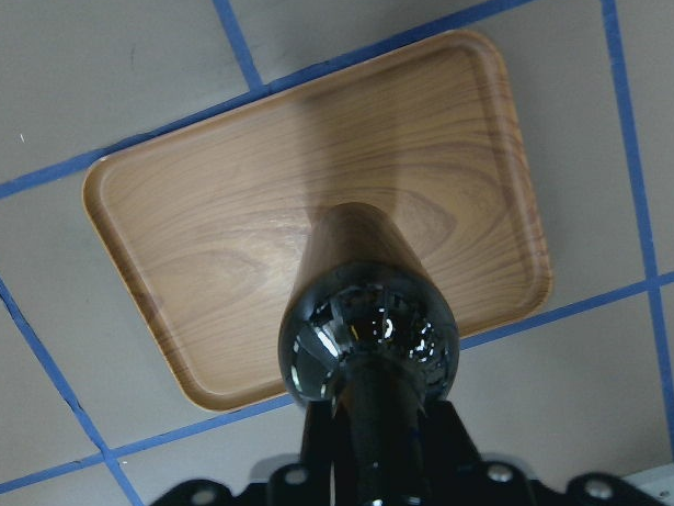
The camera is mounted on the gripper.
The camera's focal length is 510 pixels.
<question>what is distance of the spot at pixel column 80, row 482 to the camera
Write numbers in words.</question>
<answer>Forty-six centimetres.</answer>
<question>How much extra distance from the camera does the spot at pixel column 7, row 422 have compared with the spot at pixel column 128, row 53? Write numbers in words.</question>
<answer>Ten centimetres.</answer>
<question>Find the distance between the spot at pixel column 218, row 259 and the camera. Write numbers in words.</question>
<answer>Thirty-nine centimetres.</answer>
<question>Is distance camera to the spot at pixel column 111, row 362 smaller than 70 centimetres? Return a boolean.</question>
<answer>True</answer>
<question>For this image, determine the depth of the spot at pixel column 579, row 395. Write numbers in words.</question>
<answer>Forty-four centimetres.</answer>
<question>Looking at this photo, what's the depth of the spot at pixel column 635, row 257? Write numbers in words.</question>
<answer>Forty centimetres.</answer>
